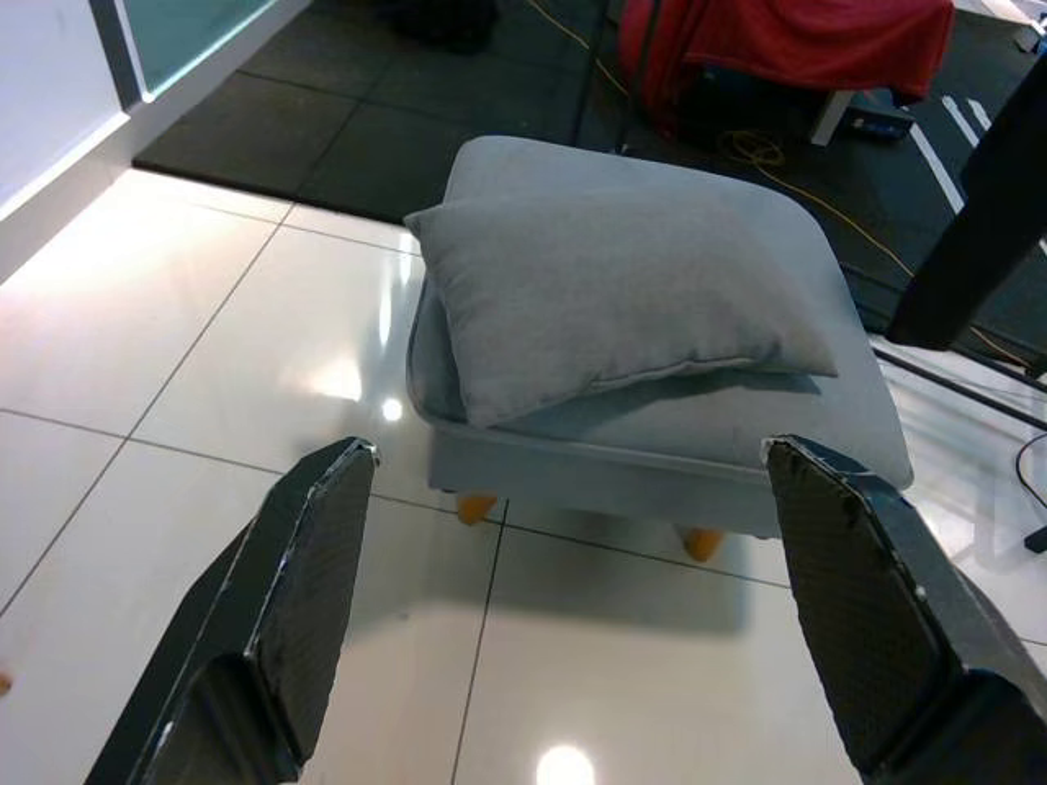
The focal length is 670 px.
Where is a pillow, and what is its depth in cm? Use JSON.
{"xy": [583, 293], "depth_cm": 60.1}
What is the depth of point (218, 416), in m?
0.98
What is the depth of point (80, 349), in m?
1.02
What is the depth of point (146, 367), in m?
1.02
